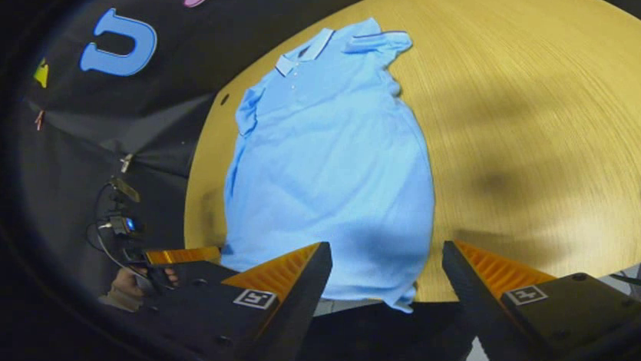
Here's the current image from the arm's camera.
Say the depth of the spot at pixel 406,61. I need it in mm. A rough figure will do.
294
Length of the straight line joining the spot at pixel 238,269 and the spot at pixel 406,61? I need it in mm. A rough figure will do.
442
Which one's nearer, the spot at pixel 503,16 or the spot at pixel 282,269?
spot at pixel 282,269
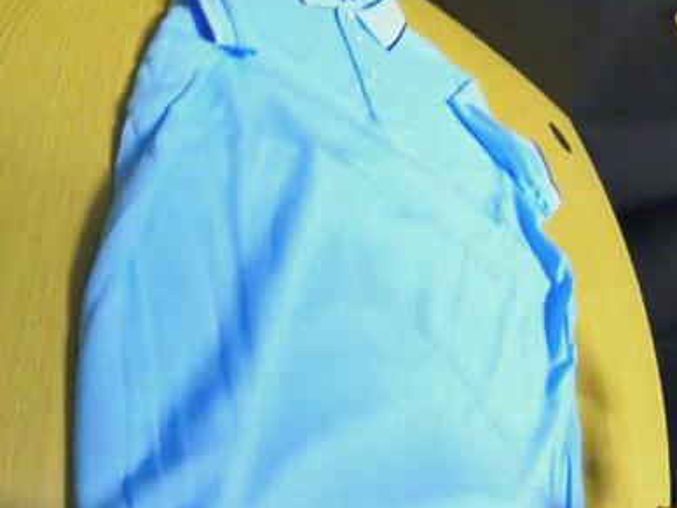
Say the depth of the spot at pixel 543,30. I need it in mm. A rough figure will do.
699
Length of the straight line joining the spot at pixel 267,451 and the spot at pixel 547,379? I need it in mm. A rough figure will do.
255
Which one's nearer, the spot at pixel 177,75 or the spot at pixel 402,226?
spot at pixel 177,75
